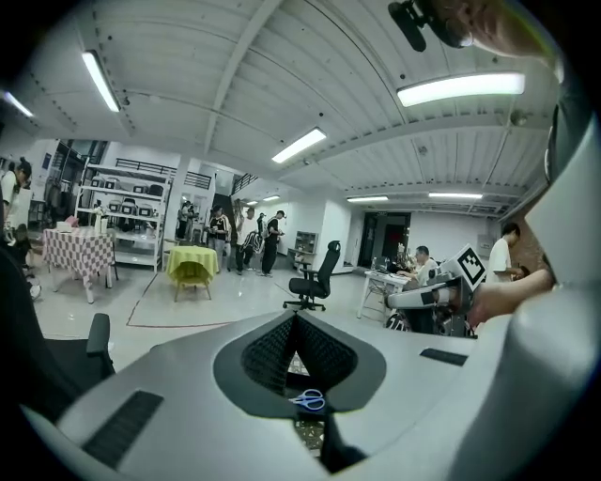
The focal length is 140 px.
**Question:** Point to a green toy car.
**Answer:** There isn't a green toy car in this view.

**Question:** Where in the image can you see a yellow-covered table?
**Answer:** x=192, y=266

